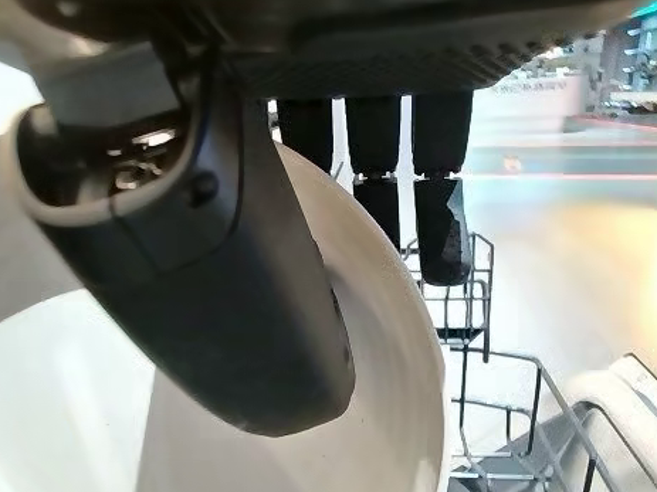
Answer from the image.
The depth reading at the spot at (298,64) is 6 cm.
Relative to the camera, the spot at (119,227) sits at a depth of 5 cm.
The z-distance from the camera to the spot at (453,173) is 14 cm.
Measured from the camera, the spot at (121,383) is 14 cm away.
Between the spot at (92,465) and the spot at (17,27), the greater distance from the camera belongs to the spot at (92,465).
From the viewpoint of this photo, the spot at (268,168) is 6 cm away.
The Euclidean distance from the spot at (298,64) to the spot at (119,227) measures 3 cm.
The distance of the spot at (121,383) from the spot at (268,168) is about 11 cm.
